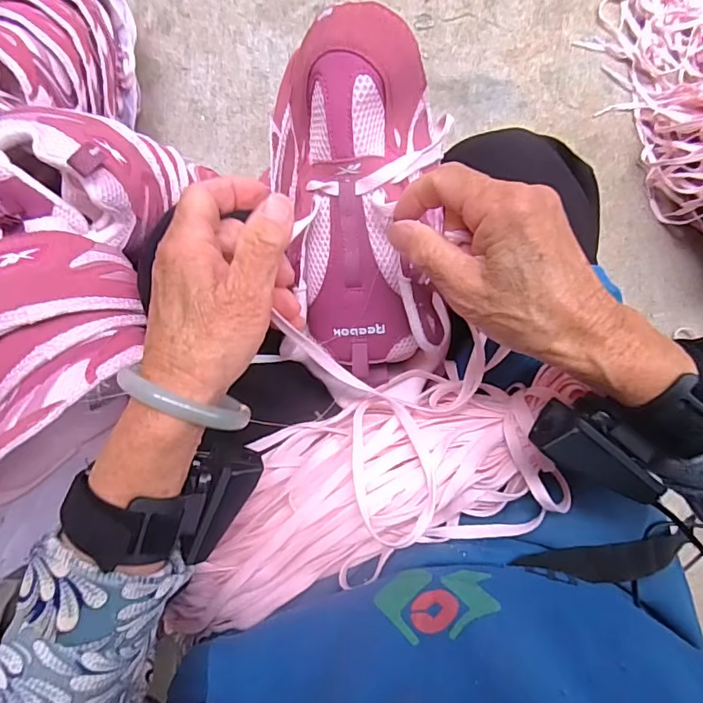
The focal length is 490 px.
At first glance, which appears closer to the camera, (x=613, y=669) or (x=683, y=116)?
(x=613, y=669)

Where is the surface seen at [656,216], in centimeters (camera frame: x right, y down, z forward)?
(46.6, -20.7, 74.5)

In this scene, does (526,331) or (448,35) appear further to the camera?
(448,35)

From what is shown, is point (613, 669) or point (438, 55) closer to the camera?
point (613, 669)

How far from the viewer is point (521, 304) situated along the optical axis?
228 mm

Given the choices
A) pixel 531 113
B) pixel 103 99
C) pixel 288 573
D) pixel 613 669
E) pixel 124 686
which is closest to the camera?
pixel 613 669

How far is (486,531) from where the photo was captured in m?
0.334

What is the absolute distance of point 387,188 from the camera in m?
0.296

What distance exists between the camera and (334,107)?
0.896 feet

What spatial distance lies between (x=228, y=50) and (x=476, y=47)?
0.390 meters

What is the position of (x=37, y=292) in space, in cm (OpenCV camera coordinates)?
(-21.6, -4.0, 33.9)

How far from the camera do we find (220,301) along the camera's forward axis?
0.232m

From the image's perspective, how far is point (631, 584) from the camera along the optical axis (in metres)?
0.349

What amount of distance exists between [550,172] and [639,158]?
0.519m

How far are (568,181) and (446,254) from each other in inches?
6.45

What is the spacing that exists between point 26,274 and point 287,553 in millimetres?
261

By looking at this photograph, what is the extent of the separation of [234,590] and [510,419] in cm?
20.9

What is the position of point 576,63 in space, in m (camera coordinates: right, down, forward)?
(0.347, -0.444, 0.751)

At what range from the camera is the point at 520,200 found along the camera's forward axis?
0.727 ft

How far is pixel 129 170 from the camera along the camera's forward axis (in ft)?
1.256

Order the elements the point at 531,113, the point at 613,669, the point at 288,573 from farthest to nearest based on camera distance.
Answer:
the point at 531,113 → the point at 288,573 → the point at 613,669

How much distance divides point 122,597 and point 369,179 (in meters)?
0.257

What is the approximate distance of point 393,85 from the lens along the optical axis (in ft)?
0.916
